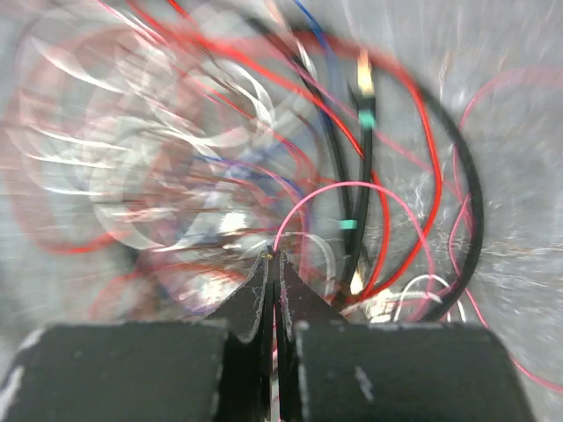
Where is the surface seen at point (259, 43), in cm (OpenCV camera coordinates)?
(-1.3, -11.1, 22.6)

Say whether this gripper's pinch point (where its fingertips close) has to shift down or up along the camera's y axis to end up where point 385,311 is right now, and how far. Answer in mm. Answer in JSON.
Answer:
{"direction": "down", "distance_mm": 38}

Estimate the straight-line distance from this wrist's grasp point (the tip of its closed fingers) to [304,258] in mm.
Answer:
65

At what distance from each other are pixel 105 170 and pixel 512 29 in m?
0.279

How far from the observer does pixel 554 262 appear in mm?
195

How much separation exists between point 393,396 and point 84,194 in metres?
0.263

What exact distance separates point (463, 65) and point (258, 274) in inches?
7.49

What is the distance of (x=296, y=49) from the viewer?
0.724ft

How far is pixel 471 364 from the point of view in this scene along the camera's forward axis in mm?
31

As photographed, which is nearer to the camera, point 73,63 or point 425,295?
point 425,295

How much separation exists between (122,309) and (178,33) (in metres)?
0.195

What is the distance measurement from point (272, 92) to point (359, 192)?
85 mm

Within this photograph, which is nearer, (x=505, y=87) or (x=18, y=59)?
(x=505, y=87)

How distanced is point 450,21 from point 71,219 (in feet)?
0.943

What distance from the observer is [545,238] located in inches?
7.74

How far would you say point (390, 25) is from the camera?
0.219 m

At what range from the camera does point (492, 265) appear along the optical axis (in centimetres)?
20.0

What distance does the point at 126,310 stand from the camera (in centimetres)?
23.3

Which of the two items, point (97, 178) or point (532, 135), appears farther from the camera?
point (97, 178)

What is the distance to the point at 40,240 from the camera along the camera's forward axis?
0.249m

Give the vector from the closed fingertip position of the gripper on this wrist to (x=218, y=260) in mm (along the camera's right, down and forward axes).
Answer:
(-37, 10, 69)

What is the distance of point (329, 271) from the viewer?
207 millimetres

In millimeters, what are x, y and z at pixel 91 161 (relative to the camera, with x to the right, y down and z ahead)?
(-135, -36, 244)

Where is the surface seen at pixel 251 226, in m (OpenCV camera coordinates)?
(-0.018, 0.009, 0.217)

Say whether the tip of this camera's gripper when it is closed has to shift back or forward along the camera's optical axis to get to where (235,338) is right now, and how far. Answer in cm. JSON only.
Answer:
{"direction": "back", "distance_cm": 10.9}
